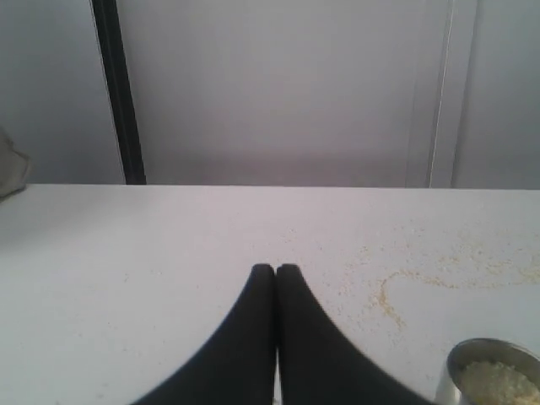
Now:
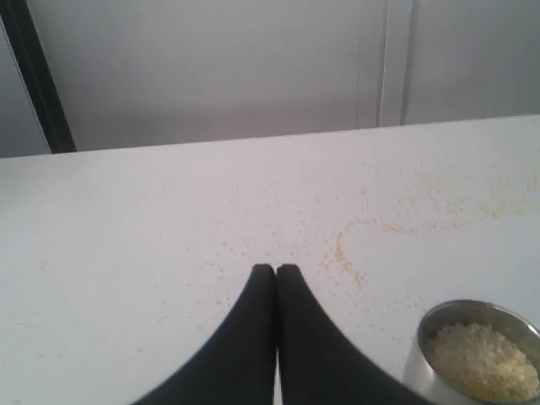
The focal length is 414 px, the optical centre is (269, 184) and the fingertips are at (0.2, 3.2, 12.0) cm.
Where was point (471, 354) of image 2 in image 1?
[493, 386]
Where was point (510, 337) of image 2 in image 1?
[529, 378]
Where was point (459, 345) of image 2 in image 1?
[484, 378]
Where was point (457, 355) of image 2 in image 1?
[481, 385]
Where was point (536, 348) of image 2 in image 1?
out of view
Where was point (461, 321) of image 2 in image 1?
[487, 359]
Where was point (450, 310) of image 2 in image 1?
[477, 348]
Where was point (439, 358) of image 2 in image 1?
[465, 387]
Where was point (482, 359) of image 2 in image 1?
[502, 391]
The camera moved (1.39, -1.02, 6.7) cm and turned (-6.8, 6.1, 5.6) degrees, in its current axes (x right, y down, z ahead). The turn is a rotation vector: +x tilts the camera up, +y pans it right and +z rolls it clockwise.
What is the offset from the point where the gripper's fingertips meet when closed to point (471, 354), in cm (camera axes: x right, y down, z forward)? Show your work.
In image 1: (493, 386)
Lens distortion: small
With the camera's turn undone = (493, 386) rotated by (6.8, -6.1, -5.6) degrees = (445, 302)
Shift in y = 302 - 354 = -52 px
Pixels from centre = 302 - 184 = 118 px
Depth = (focal length * move down - pixels from centre * move ahead) / shift = (414 * (-1.02) - 118 * 6.7) / (-52) = (-422.28 - 790.6) / (-52) = -1212.88 / (-52) = 23.3 cm
Right of the camera ≈ 11.2 cm
Down from the camera ≈ 9.5 cm
Offset = (right, down, depth) - fingertips = (11.2, 9.5, 23.3) - (0.2, 3.2, 12.0) = (11.0, 6.3, 11.3) cm
Between the fingers? no
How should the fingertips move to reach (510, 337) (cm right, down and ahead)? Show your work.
In image 1: (529, 378)
Lens distortion: small
With the camera's turn undone = (529, 378) rotated by (6.8, -6.1, -5.6) degrees = (475, 291)
Shift in y = 291 - 337 = -46 px
Pixels from centre = 291 - 184 = 107 px
Depth = (focal length * move down - pixels from centre * move ahead) / shift = (414 * (-1.02) - 107 * 6.7) / (-46) = (-422.28 - 716.9) / (-46) = -1139.18 / (-46) = 24.8 cm
Right of the camera ≈ 14.2 cm
Down from the camera ≈ 9.1 cm
Offset = (right, down, depth) - fingertips = (14.2, 9.1, 24.8) - (0.2, 3.2, 12.0) = (14.0, 5.9, 12.8) cm
Between the fingers? no
